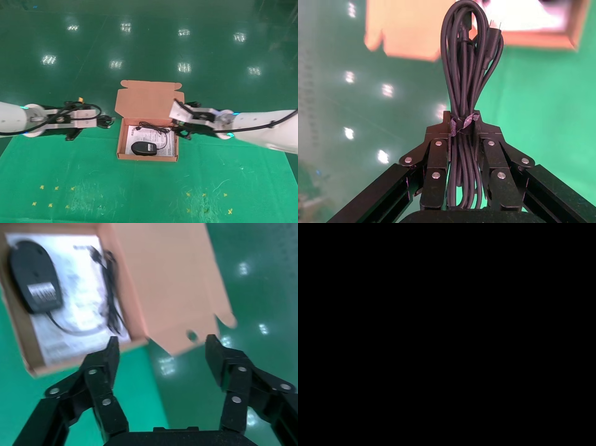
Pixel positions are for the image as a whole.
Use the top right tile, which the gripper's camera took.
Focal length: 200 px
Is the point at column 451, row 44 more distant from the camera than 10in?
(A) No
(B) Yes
(A)
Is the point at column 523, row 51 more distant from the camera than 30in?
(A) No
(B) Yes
(A)
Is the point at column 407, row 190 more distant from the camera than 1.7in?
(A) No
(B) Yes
(B)
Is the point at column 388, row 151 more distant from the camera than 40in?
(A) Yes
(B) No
(B)
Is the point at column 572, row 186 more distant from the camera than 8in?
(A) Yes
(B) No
(A)
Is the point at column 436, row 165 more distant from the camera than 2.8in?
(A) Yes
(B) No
(A)
